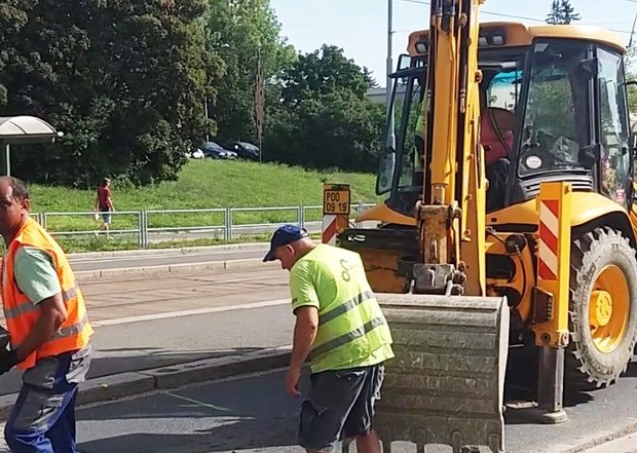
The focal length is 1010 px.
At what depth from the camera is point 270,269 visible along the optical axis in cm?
2120

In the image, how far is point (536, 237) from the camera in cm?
777

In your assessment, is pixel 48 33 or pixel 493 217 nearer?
pixel 493 217

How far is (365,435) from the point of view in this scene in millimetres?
5222

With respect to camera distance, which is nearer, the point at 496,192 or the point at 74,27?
the point at 496,192

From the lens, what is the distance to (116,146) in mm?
42204

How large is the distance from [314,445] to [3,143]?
20442 mm

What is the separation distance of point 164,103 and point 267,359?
34.2 meters

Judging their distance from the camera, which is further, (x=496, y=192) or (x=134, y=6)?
(x=134, y=6)

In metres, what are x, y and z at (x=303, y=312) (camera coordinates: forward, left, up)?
(4.87, 0.07, -0.42)

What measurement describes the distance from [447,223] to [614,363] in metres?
2.26

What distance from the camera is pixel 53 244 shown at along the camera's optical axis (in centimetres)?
499

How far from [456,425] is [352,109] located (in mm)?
51564

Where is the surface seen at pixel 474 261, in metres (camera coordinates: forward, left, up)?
(7.35, -1.14, -0.26)

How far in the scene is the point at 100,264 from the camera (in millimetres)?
22026

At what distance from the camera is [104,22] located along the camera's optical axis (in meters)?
41.3

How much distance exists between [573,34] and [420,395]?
4159mm

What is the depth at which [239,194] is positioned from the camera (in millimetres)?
43298

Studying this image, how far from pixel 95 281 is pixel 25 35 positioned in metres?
24.2

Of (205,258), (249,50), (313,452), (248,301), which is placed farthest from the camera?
(249,50)

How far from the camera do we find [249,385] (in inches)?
354

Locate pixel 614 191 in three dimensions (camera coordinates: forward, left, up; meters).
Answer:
(9.15, -2.70, 0.32)

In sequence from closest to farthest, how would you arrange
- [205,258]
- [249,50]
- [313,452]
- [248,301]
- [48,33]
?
[313,452] → [248,301] → [205,258] → [48,33] → [249,50]
